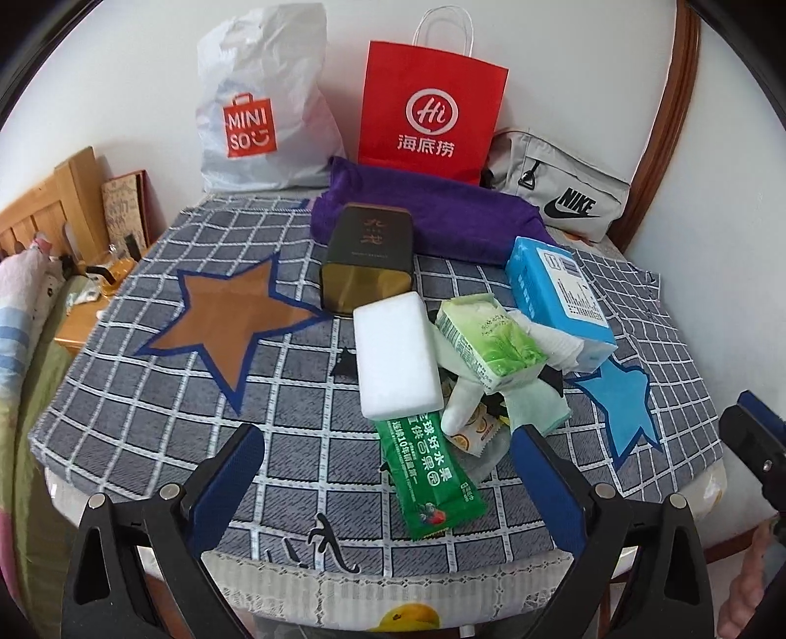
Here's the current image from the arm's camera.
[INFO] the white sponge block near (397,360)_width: 2.0 in
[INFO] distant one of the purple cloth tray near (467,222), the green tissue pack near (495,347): the purple cloth tray
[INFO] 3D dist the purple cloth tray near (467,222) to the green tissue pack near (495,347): 12.8 in
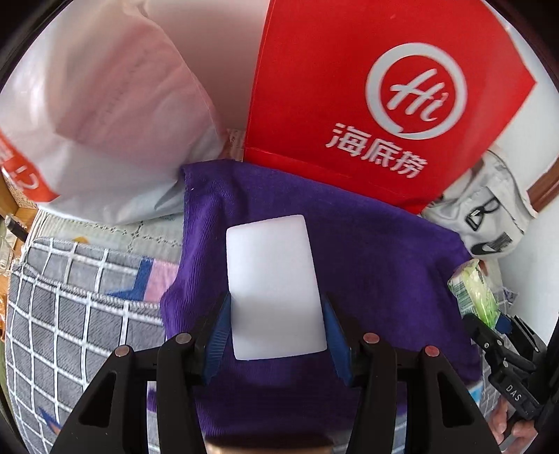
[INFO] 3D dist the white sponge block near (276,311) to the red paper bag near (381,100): 6.0 in
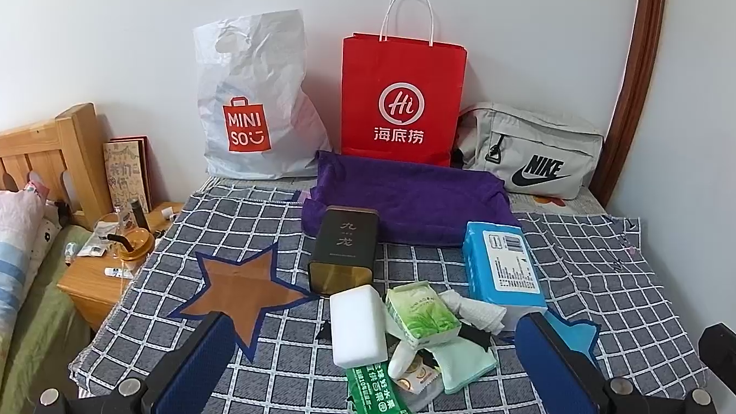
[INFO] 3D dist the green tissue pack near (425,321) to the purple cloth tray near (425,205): 12.7 in
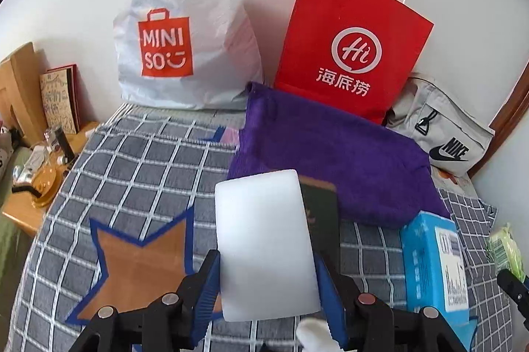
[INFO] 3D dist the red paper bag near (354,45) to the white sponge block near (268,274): 13.9 in
